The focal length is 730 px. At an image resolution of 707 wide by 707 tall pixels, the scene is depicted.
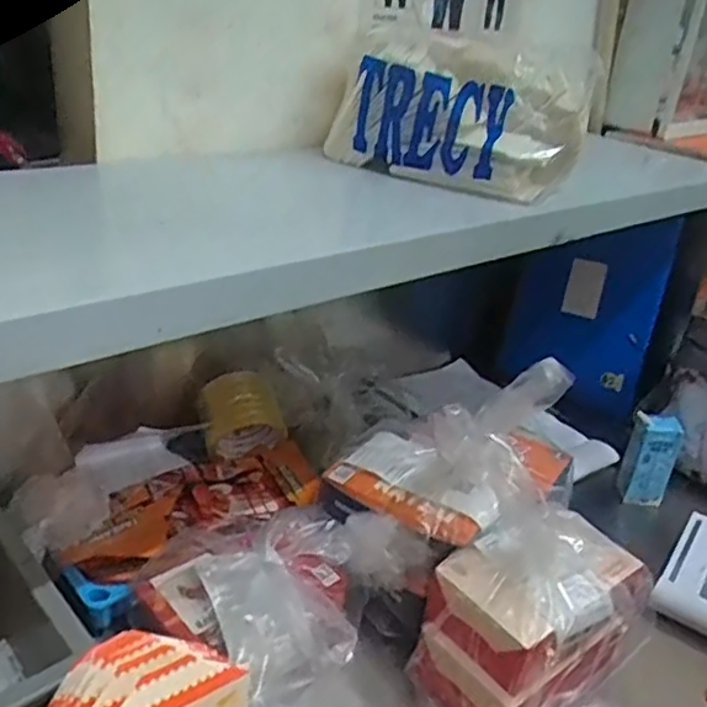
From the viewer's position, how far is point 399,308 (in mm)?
1327

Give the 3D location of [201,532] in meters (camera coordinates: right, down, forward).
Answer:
(-0.154, 0.181, 0.740)

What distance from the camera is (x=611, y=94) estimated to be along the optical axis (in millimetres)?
1104

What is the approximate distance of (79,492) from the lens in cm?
74.2

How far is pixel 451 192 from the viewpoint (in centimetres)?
76.8

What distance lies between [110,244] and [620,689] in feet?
2.344

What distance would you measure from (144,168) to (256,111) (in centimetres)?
13.3

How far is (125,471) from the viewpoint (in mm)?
749

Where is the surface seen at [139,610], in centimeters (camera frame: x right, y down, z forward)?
(-19.6, 23.5, 67.2)

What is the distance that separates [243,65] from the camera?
2.470ft

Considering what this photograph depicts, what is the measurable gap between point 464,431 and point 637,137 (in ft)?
2.276

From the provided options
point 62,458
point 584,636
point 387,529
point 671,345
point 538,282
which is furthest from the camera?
point 538,282

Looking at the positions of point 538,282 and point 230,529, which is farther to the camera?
point 538,282

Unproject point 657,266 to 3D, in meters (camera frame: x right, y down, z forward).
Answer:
(0.428, -0.123, 1.033)

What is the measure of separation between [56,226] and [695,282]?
0.894m

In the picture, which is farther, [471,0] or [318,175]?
[471,0]

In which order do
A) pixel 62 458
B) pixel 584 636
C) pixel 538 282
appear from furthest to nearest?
pixel 538 282 → pixel 62 458 → pixel 584 636

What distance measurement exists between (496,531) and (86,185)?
0.519m

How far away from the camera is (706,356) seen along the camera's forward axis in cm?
105.5

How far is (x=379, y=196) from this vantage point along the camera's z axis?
2.602 ft

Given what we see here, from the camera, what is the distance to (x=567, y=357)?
125.4 cm

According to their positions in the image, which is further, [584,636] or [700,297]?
[700,297]

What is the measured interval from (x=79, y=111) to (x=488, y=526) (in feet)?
1.831
